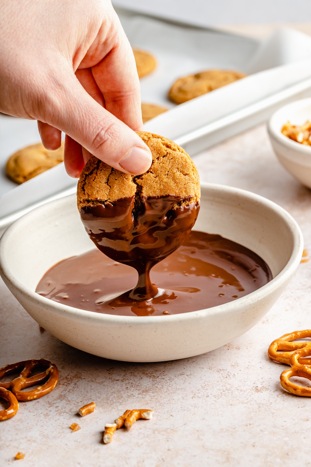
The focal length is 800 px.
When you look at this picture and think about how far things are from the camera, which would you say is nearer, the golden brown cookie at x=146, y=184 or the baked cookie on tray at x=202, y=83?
golden brown cookie
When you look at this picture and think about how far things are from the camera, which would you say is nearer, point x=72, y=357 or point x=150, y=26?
point x=72, y=357
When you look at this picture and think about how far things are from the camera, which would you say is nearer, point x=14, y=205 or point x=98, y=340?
point x=98, y=340
